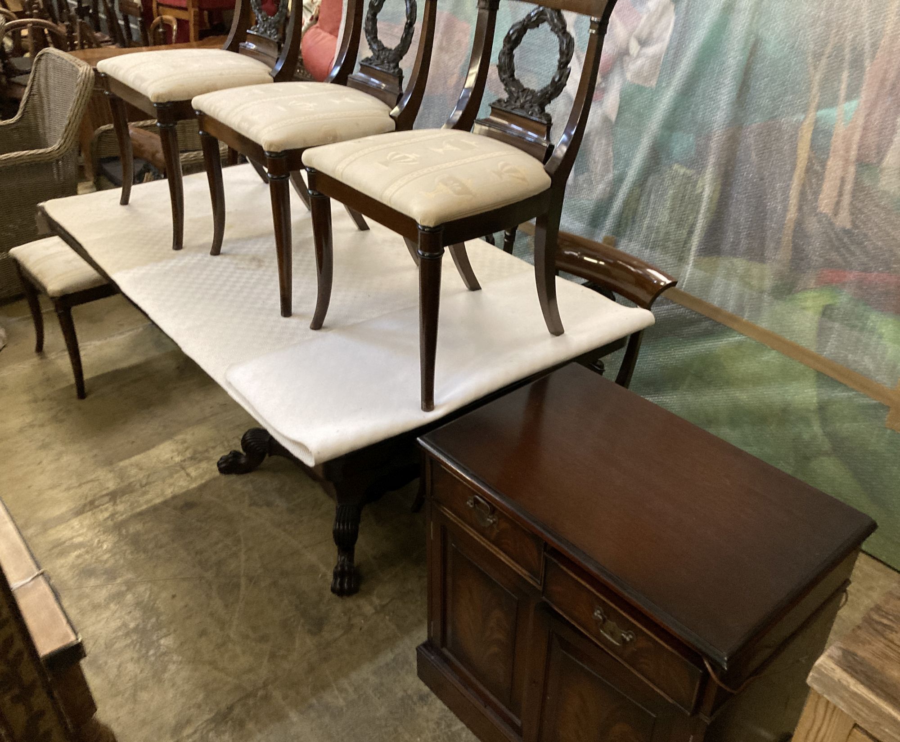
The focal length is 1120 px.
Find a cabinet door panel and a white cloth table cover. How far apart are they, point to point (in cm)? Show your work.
Cabinet door panel: pixel (482, 618), depth ~ 212.5 cm
White cloth table cover: pixel (359, 327), depth ~ 271.6 cm
Offset across the image ~ 64.1 cm
Depth offset = 271.6 - 212.5 = 59.1 cm
Distance = sqrt(offset across the image**2 + depth offset**2) = sqrt(64.1**2 + 59.1**2) = 87.2 cm
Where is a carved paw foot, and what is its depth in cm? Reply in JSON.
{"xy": [249, 452], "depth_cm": 287.7}
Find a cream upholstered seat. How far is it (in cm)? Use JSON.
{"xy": [433, 172], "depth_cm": 229.9}
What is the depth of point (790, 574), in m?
1.834
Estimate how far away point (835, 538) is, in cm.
189.7
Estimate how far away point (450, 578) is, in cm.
217.7
